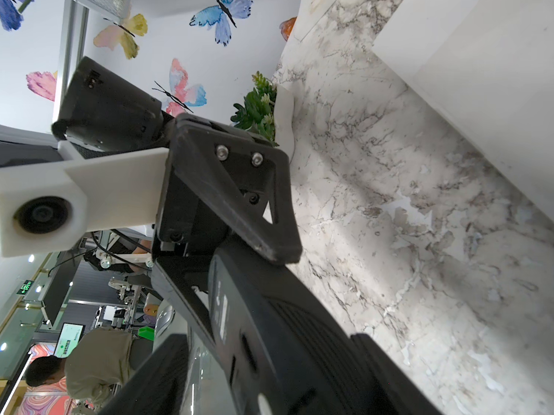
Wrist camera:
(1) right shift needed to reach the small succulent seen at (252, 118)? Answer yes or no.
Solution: No.
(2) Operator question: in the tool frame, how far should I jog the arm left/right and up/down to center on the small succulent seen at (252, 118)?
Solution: 15 millimeters left / 33 millimeters up.
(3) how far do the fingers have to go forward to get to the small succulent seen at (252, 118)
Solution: Approximately 335 millimeters.
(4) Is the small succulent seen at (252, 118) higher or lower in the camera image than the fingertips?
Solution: Higher.
